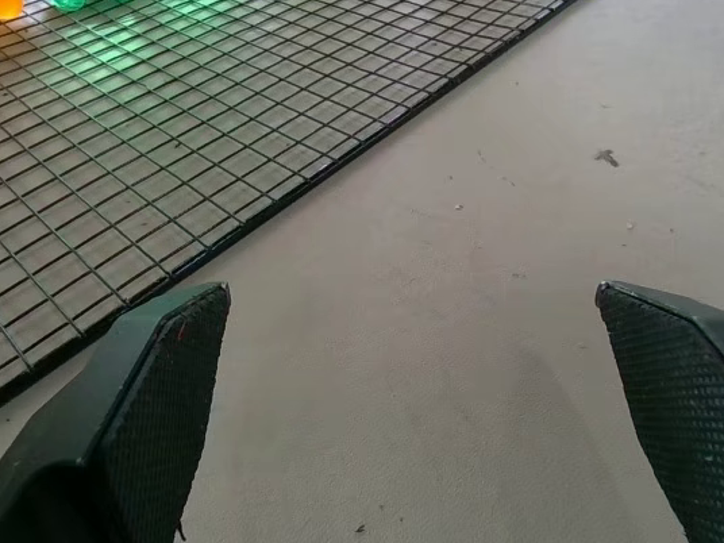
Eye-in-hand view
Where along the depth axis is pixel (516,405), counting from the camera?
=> 12.2 cm
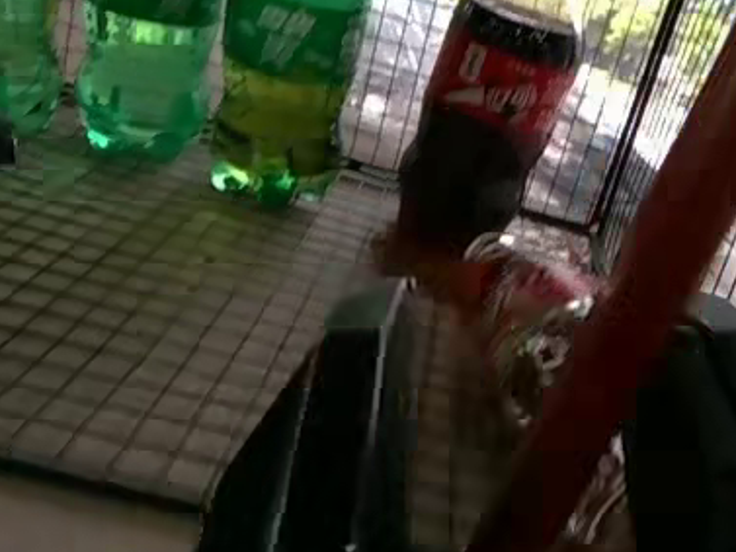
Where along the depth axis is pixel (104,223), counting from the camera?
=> 30.8 cm
